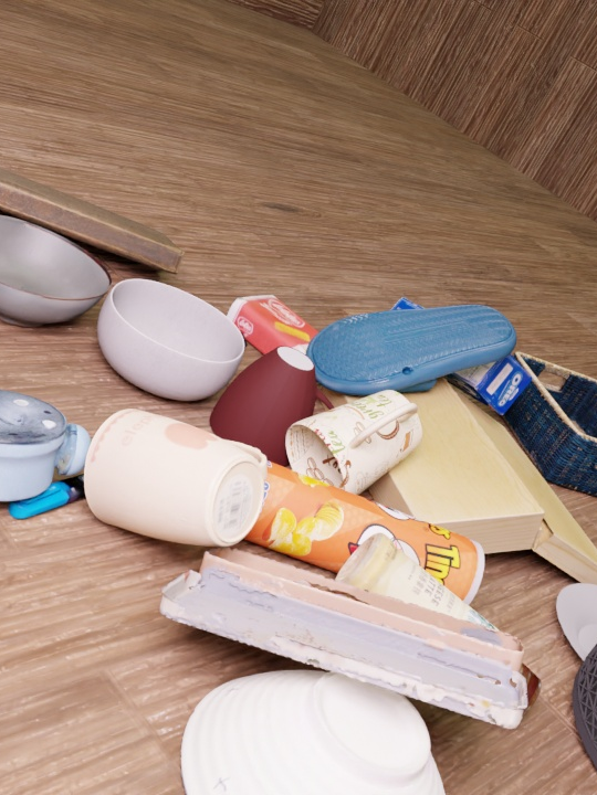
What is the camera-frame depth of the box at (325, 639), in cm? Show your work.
Opposite edges: (172, 579), (531, 694)
True size across the line of sight: about 23.4 cm
Size in pixels = sqrt((531 - 172)^2 + (694 - 579)^2) = 377 px
Focal length: about 1010 px
Depth = focal length * true size / size in pixels = 1010 * 23.4 / 377 = 62.7 cm
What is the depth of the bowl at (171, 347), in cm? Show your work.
Opposite edges: (101, 306), (235, 373)
True size across the line of sight: about 13.5 cm
Size in pixels = sqrt((235 - 101)^2 + (373 - 306)^2) = 150 px
Depth = focal length * true size / size in pixels = 1010 * 13.5 / 150 = 90.9 cm
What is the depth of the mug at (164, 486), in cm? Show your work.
Opposite edges: (86, 456), (262, 506)
True size across the line of sight: about 12.7 cm
Size in pixels = sqrt((262 - 86)^2 + (506 - 456)^2) = 183 px
Depth = focal length * true size / size in pixels = 1010 * 12.7 / 183 = 70.1 cm
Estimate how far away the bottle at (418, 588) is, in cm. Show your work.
Opposite edges: (344, 563), (538, 680)
True size across the line of sight: about 16.5 cm
Size in pixels = sqrt((538 - 344)^2 + (680 - 563)^2) = 227 px
Depth = focal length * true size / size in pixels = 1010 * 16.5 / 227 = 73.4 cm
